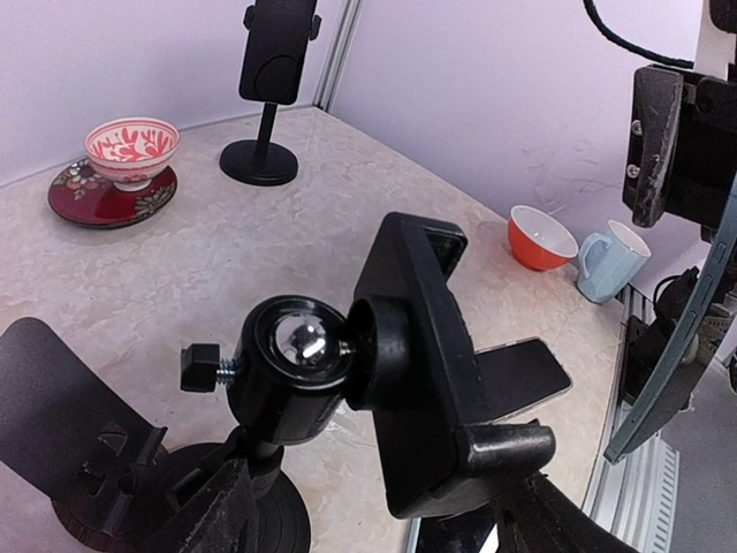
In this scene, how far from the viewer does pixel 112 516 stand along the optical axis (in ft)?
0.49

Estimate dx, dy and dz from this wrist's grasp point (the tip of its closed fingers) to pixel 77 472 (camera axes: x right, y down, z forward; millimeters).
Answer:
(-142, 44, 51)

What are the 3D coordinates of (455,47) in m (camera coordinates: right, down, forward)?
(0.157, -0.419, 0.653)

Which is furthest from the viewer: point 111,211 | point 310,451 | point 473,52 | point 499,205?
point 499,205

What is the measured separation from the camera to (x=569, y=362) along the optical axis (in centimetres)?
43.7

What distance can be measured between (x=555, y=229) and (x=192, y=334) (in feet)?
1.72

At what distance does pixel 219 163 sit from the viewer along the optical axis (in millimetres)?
526

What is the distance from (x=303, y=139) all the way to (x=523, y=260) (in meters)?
0.40

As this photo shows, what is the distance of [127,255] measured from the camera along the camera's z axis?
0.36 metres

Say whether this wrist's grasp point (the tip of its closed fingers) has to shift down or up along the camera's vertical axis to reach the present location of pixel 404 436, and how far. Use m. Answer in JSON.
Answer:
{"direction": "up", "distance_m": 0.018}

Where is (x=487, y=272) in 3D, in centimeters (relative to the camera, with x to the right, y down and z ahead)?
(15.5, -0.6, 52.1)

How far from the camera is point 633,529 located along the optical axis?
0.28 meters

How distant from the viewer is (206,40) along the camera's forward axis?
1.727 feet

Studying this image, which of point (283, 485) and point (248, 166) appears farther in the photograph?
point (248, 166)

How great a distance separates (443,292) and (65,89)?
22.45 inches

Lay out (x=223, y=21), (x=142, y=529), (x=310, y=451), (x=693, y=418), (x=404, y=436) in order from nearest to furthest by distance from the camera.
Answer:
(x=404, y=436) < (x=142, y=529) < (x=310, y=451) < (x=693, y=418) < (x=223, y=21)

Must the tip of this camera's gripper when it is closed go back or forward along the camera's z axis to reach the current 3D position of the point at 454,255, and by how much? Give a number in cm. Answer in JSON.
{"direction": "forward", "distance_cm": 2.1}

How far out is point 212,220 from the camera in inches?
17.07

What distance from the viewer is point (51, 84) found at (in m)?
0.37

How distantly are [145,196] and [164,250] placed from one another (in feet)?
0.30

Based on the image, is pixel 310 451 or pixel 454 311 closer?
pixel 454 311

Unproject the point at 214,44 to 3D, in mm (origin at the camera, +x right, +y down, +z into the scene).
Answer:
(-247, -370, 543)

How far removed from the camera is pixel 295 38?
39.9 cm

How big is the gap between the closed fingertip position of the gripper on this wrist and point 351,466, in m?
0.20

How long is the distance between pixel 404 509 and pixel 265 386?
0.04 m

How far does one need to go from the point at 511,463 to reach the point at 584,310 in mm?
546

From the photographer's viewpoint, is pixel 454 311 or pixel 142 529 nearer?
pixel 454 311
